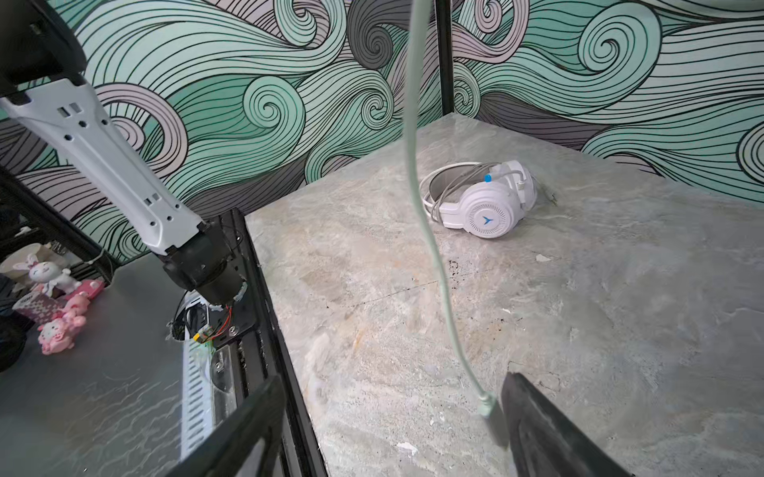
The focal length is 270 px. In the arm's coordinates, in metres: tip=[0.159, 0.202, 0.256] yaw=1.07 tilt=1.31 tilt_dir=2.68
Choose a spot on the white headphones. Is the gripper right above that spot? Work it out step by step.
White headphones: pixel (494, 202)
Going straight down, the gripper lands: below the image
Offset right in the image ≈ 0.139 m
Offset up in the image ≈ 0.307 m
Image right, in the arm's axes = (cos(yaw), sin(yaw)) = (cos(1.07), sin(1.07)) = (0.480, 0.877)
Image up, in the arm's axes = (-sin(yaw), cos(yaw)) = (-0.877, 0.480)
Move = offset right × image right + offset up × image up = 0.139 × (0.480, 0.877) + 0.307 × (-0.877, 0.480) = (-0.203, 0.269) m
Goal = tip + move = (0.159, 0.202) + (-0.203, 0.269) = (-0.044, 0.471) m
Length of the move = √((-0.203)² + 0.269²) = 0.337 m
Lined up (within 0.02 m)? 0.337 ≥ 0.02, so no
